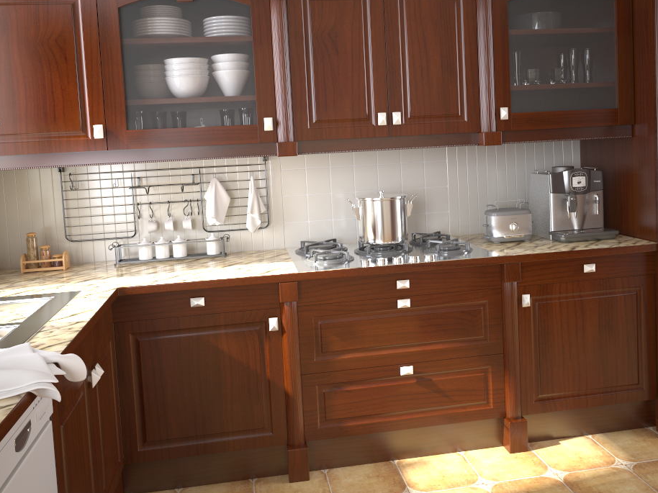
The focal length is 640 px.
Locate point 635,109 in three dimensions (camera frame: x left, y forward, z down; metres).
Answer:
(-1.33, 2.70, -0.59)

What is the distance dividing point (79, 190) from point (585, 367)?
231 cm

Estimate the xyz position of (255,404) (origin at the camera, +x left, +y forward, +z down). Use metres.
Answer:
(0.28, 2.52, 0.60)

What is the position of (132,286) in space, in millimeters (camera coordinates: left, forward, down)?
(713, 2347, 144)

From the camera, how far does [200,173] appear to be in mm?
2902

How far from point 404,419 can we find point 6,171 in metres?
2.01

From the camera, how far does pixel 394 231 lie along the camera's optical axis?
270 centimetres

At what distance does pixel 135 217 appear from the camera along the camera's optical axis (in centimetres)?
291

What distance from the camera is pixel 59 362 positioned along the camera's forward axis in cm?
151

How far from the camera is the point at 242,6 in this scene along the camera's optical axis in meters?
2.41

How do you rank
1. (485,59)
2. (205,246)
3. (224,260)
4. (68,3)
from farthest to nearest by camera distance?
1. (205,246)
2. (224,260)
3. (485,59)
4. (68,3)

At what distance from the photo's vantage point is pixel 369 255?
270 cm

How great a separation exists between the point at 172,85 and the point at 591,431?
2.25 m

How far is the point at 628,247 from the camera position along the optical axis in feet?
8.57

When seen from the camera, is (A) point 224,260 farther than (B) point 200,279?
Yes

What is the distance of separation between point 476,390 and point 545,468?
374 mm

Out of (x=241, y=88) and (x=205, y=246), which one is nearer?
(x=241, y=88)

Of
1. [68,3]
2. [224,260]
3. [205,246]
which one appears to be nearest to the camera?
[68,3]

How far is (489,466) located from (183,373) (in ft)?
4.09

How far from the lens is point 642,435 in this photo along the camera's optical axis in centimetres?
275

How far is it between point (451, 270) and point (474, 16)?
1.05m

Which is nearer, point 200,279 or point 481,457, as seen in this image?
point 200,279

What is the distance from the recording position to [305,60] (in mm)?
2472
